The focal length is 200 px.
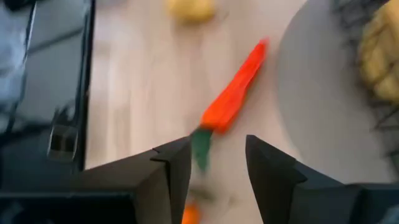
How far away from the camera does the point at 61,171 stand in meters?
0.347

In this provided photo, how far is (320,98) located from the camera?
0.808 ft

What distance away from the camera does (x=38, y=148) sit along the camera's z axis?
1.262 feet

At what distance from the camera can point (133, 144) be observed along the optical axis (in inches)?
12.71

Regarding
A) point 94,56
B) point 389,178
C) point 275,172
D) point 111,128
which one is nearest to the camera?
point 275,172

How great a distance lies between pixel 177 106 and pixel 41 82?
1.141ft

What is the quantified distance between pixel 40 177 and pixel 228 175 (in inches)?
13.55

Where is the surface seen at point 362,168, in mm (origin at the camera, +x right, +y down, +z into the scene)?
(179, 63, 217)

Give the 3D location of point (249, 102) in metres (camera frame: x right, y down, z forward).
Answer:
(0.071, -0.013, 0.278)

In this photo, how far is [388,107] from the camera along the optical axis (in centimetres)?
22.3

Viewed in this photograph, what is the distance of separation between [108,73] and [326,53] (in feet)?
1.202

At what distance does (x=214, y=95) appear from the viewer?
29.7 centimetres

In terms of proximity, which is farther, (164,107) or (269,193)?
(164,107)

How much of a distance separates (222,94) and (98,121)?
240mm

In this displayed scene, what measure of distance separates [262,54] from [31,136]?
46.7cm

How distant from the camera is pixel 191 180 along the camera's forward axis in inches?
10.73

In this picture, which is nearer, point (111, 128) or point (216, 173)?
point (216, 173)

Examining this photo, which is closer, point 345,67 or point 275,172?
point 275,172

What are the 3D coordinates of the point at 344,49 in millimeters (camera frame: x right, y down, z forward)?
(184, -79, 250)

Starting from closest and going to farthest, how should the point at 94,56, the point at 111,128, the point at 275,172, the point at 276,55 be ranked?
the point at 275,172, the point at 276,55, the point at 111,128, the point at 94,56

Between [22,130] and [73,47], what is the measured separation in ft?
0.684

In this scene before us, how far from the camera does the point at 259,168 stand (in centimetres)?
8.4

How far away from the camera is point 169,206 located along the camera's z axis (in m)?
0.063
